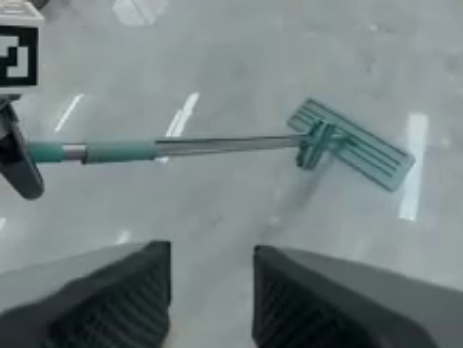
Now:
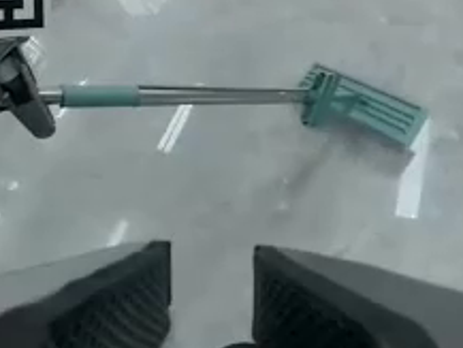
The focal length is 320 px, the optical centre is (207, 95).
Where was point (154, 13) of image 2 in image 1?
[150, 23]
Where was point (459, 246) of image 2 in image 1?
[456, 253]
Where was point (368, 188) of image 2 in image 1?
[364, 198]
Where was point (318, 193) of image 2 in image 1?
[314, 204]
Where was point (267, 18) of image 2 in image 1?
[259, 28]
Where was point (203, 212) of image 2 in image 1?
[200, 226]
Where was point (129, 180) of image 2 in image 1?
[125, 195]
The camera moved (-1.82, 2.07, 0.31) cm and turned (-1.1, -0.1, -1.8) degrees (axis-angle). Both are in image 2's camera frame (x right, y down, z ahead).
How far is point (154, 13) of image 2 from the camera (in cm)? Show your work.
Same point in image 1: (150, 23)
Lens distortion: small
Corrected for the turn = (150, 23) rotated by (1.1, 0.1, 1.8) degrees = (153, 15)
Shift in y = 15 - 13 = 2 px, too small to triangulate
Depth: about 141.2 cm
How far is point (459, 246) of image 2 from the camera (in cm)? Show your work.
Same point in image 1: (456, 253)
Lens distortion: too large to triangulate
Depth: about 54.4 cm
